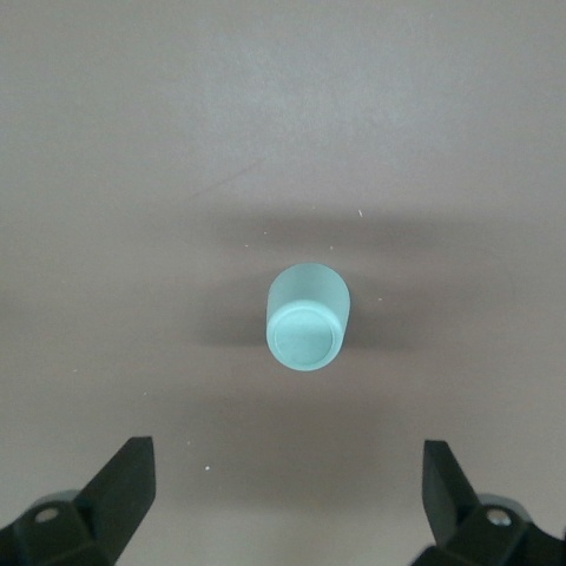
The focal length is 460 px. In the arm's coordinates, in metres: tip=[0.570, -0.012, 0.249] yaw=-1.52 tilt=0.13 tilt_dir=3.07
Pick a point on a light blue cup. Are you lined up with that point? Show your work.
Light blue cup: pixel (309, 295)
Going straight down, the gripper lands at: (309, 311)
Error right in the image ≈ -0.001 m
Error up in the image ≈ 0.007 m
Image right, in the arm's axes = (cos(yaw), sin(yaw)) = (cos(-1.52), sin(-1.52)) = (0.051, -0.999)
Image up, in the arm's axes = (-sin(yaw), cos(yaw)) = (0.999, 0.051)
Move = error right × image right + error up × image up = -0.001 × (0.051, -0.999) + 0.007 × (0.999, 0.051) = (0.007, 0.001) m
Goal = tip + move = (0.570, -0.012) + (0.007, 0.001) = (0.577, -0.011) m
Length of the move = √(0.007² + 0.001²) = 0.007 m
Lined up (within 0.02 m)? 0.007 < 0.02, so yes
